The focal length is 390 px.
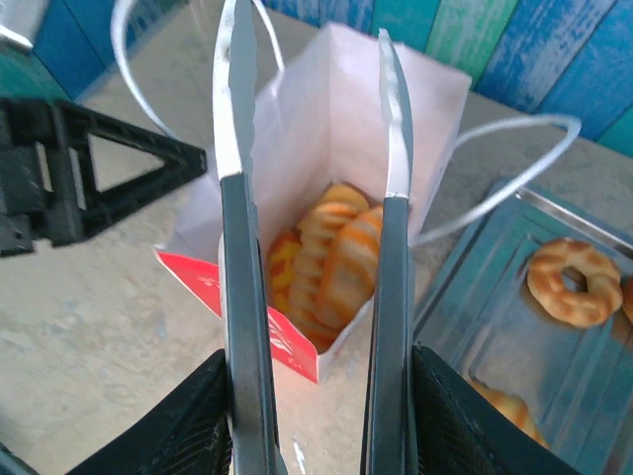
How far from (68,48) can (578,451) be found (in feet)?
2.823

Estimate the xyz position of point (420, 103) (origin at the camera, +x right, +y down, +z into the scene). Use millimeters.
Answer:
(78, -98, 287)

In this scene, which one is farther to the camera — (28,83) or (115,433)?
(28,83)

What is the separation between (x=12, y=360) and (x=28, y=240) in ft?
1.289

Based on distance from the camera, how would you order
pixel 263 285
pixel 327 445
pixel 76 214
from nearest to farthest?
pixel 263 285, pixel 76 214, pixel 327 445

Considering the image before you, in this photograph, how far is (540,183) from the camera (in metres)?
0.526

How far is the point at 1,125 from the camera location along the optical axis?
0.502 feet

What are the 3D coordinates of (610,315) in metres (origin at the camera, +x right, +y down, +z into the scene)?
(0.335, 0.091, 0.437)

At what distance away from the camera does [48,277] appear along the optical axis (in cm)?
48.2

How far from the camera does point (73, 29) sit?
1.933 feet

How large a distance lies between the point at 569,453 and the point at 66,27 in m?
0.857

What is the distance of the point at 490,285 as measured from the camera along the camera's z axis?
0.470 metres

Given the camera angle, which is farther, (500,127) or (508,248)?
(500,127)

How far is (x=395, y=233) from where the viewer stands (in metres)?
0.099

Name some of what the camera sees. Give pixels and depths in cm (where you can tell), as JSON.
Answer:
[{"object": "ring-shaped golden pastry", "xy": [573, 282]}, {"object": "grey metal tray", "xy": [495, 298], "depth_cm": 46.4}, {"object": "small upright white paper bag", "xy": [435, 110], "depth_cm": 28.4}]

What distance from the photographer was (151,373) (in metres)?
0.436

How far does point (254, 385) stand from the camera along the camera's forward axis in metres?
0.082

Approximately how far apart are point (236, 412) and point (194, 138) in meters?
0.539
